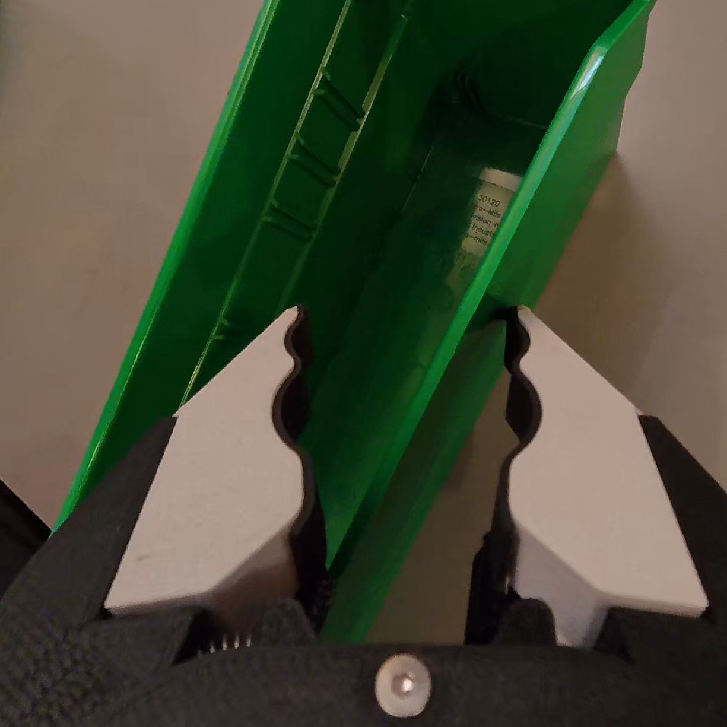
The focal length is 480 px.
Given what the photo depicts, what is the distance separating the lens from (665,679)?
5.1 cm

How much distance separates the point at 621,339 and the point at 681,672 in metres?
0.15

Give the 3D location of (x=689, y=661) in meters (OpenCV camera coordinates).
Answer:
(0.038, 0.034, 0.052)

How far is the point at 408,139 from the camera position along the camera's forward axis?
0.666 feet

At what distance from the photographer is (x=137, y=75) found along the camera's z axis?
0.34 meters

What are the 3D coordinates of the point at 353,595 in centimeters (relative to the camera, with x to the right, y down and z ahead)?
(-0.1, 6.9, 14.4)

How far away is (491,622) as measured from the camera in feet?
0.65

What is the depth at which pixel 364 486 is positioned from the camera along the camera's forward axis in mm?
222

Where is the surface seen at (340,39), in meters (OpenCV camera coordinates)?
(-0.006, -0.111, 0.163)

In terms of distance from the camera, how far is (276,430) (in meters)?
0.09

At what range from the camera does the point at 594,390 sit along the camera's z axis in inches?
3.69

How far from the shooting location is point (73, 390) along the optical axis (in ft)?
1.15

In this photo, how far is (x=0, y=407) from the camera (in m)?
0.39
